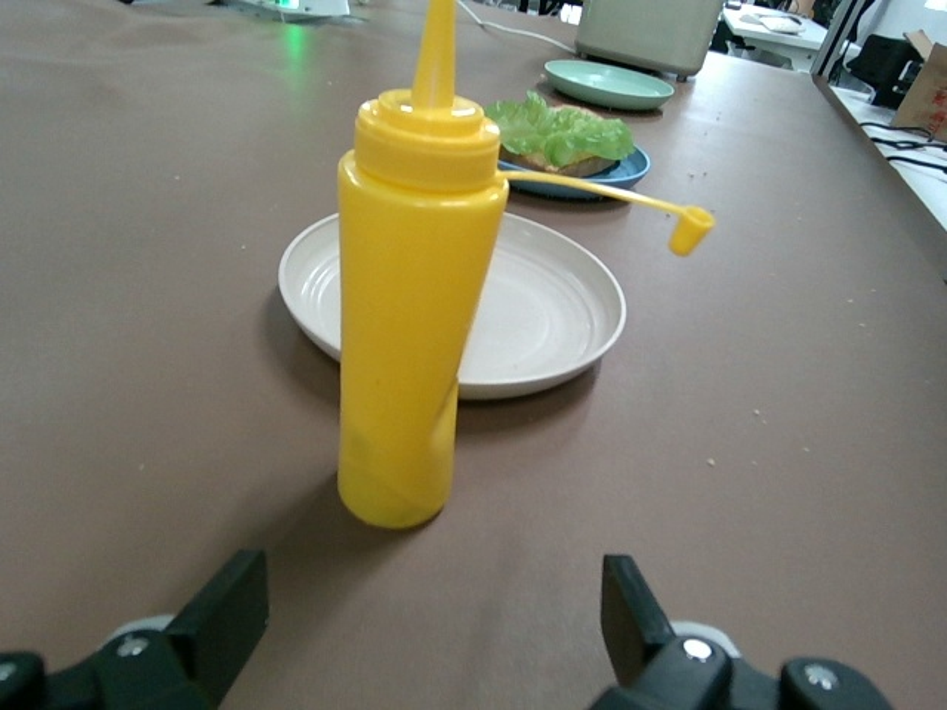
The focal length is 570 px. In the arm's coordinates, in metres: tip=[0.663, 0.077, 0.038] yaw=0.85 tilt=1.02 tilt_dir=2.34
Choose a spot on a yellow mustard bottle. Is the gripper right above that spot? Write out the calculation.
Yellow mustard bottle: pixel (422, 188)
Going straight down, the gripper lands at: (428, 637)
Gap right in the image ≈ -0.014 m
Gap up in the image ≈ 0.041 m
Image right, in the arm's axes = (cos(yaw), sin(yaw)) = (cos(0.85), sin(0.85)) = (0.660, 0.751)
Image up, in the arm's axes = (-sin(yaw), cos(yaw)) = (-0.751, 0.660)
Move = gap right × image right + gap up × image up = -0.014 × (0.660, 0.751) + 0.041 × (-0.751, 0.660) = (-0.040, 0.017) m
Target = tip + move = (0.663, 0.077) + (-0.040, 0.017) = (0.623, 0.094) m
Length of the move = √((-0.040)² + 0.017²) = 0.043 m
Lined up (within 0.02 m)? 0.043 ≥ 0.02, so no
